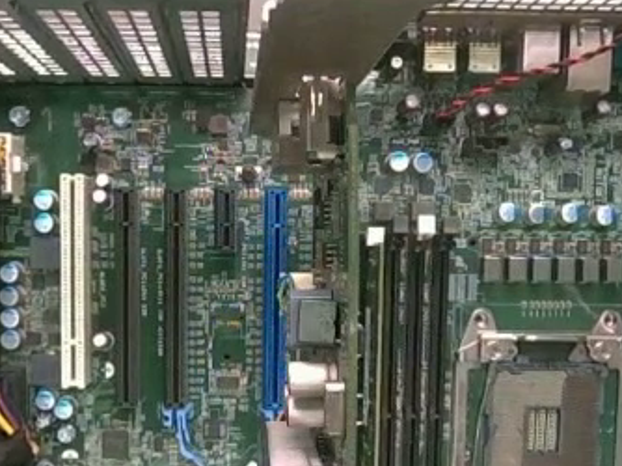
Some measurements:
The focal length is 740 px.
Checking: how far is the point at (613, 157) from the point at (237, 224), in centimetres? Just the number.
16.2

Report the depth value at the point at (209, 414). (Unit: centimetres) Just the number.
30.4

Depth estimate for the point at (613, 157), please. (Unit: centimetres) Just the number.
32.4

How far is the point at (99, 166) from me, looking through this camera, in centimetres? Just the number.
30.1

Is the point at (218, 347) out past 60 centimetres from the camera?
No

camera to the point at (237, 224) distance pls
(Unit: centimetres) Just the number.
30.6

